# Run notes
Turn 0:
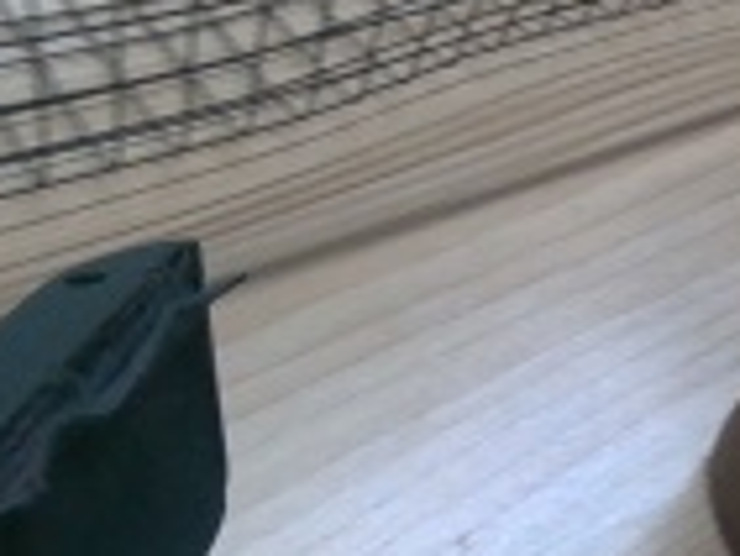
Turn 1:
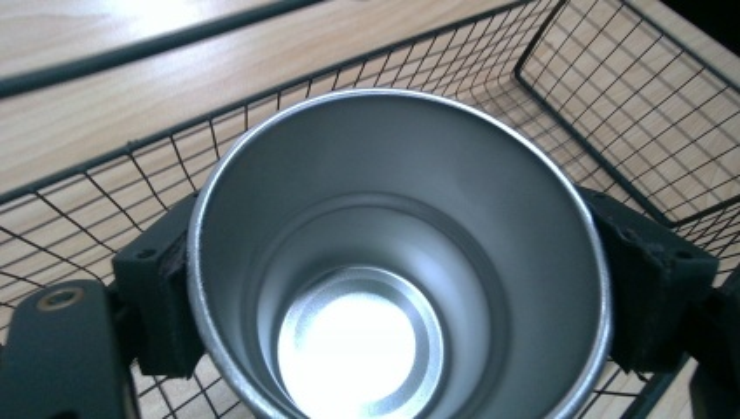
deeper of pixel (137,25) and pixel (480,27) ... pixel (480,27)
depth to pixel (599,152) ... 25.0 centimeters
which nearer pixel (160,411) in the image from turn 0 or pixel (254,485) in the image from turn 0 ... pixel (160,411) in the image from turn 0
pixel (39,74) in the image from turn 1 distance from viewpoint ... 7.2 centimeters
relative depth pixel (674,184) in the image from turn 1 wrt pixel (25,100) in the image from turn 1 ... 4.7 centimeters
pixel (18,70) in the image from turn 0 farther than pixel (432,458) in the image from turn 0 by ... 4.7 centimeters
